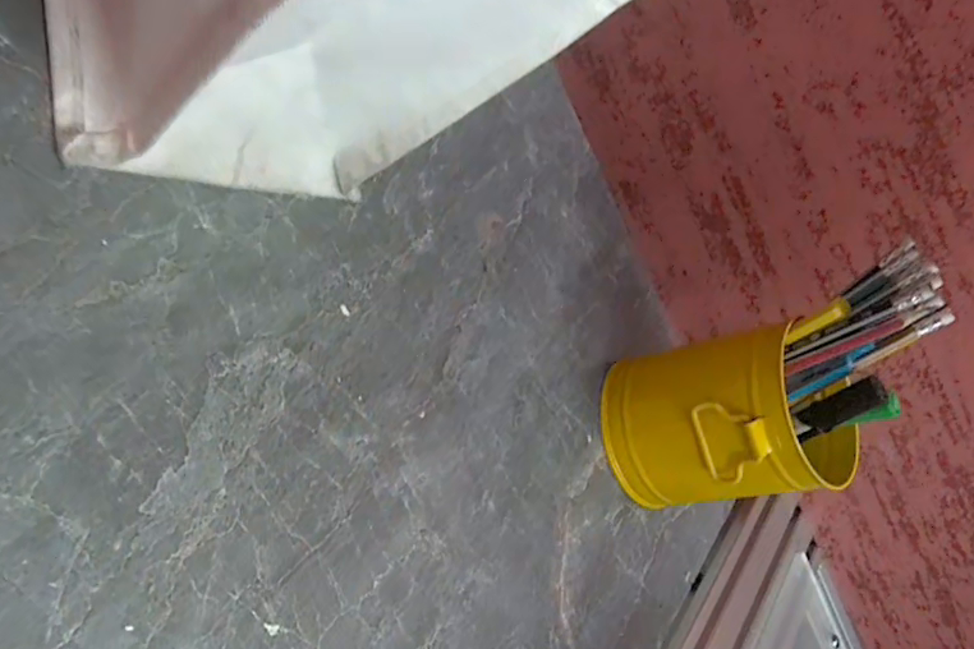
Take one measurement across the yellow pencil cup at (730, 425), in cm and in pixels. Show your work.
Physical size ≈ 8.4 cm
Edge pixels: (722, 339), (737, 496)
Apparent size = √((737 − 722)² + (496 − 339)²) = 158 px
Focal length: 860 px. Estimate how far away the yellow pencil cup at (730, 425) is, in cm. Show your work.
Depth = focal length × physical size / apparent size = 860 × 8.4 / 158 = 45.7 cm
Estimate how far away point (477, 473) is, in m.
0.45
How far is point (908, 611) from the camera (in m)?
0.67
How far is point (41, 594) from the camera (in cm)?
29.5
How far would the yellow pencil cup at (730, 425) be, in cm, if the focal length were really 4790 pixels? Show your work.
Depth = focal length × physical size / apparent size = 4790 × 8.4 / 158 = 254.7 cm
